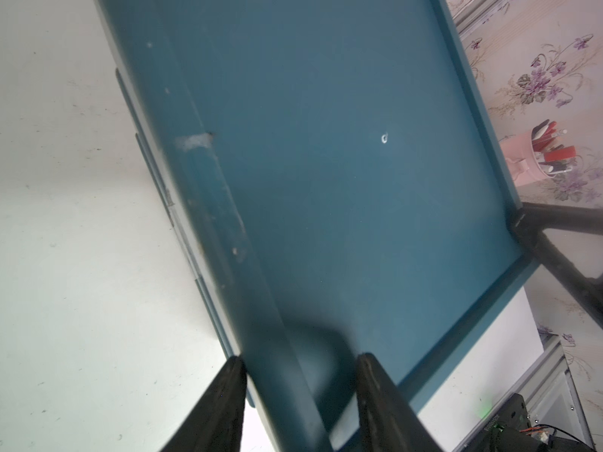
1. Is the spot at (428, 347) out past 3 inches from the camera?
yes
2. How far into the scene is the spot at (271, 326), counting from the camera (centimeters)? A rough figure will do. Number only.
8
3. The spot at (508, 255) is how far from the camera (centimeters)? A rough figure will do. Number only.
16
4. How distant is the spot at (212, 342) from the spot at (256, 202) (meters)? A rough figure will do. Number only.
0.24
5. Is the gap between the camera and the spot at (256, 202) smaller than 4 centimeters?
no
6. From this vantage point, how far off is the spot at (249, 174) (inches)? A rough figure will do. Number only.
4
